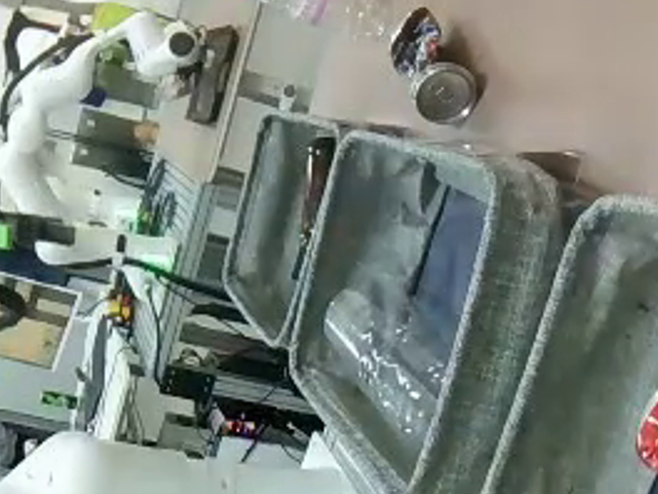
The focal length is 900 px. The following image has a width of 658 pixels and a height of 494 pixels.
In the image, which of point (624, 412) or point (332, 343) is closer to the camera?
point (624, 412)

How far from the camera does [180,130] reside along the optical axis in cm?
275.1

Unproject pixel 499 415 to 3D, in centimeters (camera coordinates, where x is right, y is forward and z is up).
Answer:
(10.5, 53.3, -9.9)

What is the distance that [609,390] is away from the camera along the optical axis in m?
0.484

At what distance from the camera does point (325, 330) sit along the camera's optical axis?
2.639 ft

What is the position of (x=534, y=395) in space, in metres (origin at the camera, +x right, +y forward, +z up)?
(0.110, 0.466, -0.076)

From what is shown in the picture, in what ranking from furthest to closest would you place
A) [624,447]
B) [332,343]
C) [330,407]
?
1. [332,343]
2. [330,407]
3. [624,447]

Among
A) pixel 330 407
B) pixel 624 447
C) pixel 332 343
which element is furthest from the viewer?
pixel 332 343

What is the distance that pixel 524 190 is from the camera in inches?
20.45

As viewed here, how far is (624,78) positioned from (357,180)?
27.3cm

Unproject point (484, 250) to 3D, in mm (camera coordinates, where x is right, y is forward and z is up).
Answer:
(90, 515, -1)

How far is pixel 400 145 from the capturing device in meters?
0.658

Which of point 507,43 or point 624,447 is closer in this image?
point 624,447

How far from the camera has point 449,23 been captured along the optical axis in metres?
0.862

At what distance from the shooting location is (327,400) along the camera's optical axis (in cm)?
72.0

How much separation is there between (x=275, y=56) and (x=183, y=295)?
0.703 meters

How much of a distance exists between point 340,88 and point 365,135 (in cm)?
41.8

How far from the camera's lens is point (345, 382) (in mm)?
776

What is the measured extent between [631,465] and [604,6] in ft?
1.072

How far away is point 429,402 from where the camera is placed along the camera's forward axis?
2.292 feet

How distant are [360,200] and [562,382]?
0.352 meters

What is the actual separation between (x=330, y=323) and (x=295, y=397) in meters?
1.946
